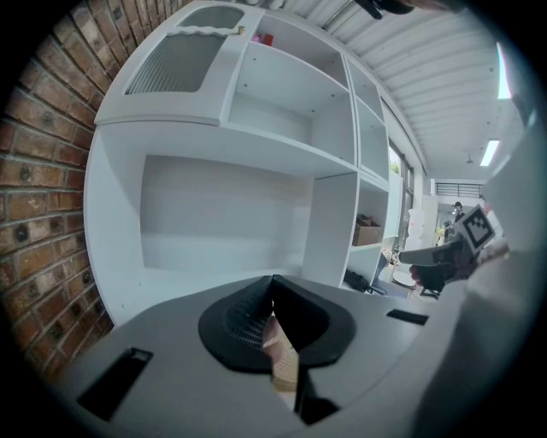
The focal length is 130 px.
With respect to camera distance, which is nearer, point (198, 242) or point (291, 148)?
point (291, 148)

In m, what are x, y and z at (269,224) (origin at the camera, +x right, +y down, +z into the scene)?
(-0.015, 0.044, 0.623)

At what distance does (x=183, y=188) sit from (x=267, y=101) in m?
0.52

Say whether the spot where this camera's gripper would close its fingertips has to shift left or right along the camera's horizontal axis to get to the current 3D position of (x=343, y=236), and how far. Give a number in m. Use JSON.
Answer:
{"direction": "right", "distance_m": 0.231}

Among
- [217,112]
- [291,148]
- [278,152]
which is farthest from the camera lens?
[278,152]

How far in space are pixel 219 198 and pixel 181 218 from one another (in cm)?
18.0

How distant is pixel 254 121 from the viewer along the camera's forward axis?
46.1 cm

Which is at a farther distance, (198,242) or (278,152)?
(198,242)

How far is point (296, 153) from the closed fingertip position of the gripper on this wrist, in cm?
30.0

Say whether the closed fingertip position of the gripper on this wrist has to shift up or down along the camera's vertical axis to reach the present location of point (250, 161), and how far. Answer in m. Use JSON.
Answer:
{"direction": "up", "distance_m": 0.238}

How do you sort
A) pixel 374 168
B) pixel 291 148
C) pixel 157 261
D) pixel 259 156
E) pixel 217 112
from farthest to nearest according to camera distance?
pixel 374 168
pixel 157 261
pixel 259 156
pixel 291 148
pixel 217 112

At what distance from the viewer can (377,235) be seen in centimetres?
45.7

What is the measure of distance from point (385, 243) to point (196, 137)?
9.919 feet

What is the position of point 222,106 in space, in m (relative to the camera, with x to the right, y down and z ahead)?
(-0.094, -0.205, 0.191)

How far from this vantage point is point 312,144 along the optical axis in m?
0.56

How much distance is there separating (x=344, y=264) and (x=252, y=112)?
684mm

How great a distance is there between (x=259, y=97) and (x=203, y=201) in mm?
509

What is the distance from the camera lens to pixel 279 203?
0.63m

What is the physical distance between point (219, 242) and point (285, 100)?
692 mm

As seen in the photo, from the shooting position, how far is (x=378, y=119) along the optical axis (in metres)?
0.41

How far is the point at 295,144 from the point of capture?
0.27 meters

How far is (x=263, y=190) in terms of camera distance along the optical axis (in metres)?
0.59

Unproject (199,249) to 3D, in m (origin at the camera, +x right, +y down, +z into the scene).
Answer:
(-0.322, 0.150, 0.513)

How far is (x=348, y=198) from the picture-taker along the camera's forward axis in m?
0.40

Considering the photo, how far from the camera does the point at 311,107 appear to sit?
18.36 inches

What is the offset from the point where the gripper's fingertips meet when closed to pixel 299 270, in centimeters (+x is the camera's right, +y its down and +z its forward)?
(12.5, 22.3, 49.5)
